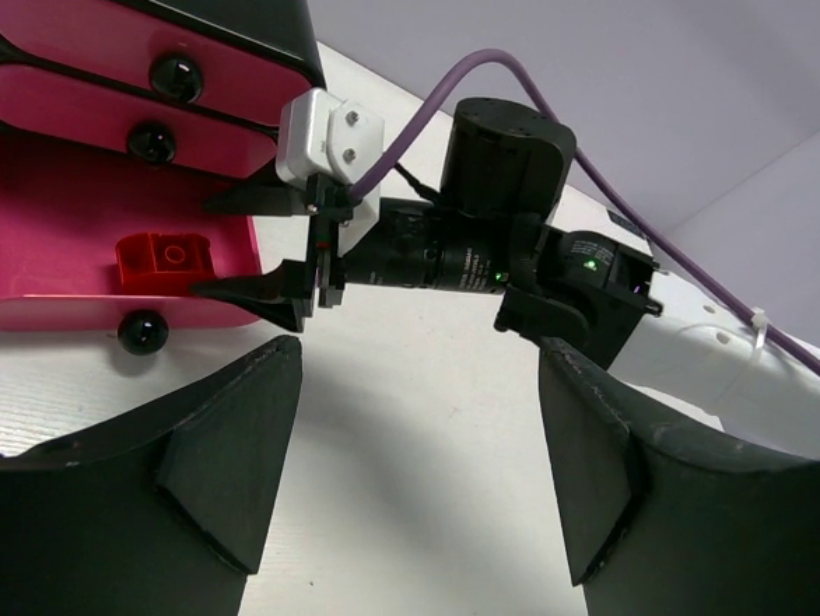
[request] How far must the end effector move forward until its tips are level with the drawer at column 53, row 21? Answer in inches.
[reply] 8.1 inches
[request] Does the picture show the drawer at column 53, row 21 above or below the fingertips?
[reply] above
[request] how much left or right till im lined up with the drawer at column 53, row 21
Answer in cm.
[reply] left by 19.8 centimeters
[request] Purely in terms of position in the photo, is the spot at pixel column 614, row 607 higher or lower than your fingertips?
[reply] lower
